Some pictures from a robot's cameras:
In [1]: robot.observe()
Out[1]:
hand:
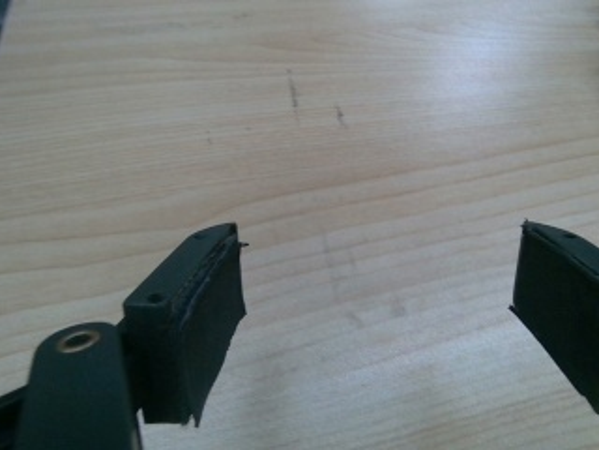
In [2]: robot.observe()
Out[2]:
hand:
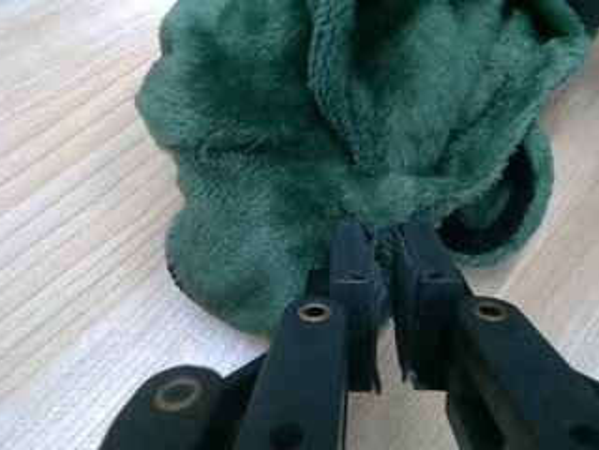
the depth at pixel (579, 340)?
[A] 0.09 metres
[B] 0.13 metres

B

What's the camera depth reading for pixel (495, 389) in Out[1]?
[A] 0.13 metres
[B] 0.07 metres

A

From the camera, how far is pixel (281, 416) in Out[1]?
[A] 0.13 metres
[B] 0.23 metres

A

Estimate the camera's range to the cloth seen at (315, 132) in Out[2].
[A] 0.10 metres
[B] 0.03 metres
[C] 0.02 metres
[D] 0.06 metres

A

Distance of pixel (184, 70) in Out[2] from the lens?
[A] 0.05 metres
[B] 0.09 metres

B

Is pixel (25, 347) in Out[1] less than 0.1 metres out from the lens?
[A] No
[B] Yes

A

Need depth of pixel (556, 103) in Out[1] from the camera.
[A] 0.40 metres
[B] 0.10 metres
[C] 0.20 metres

C

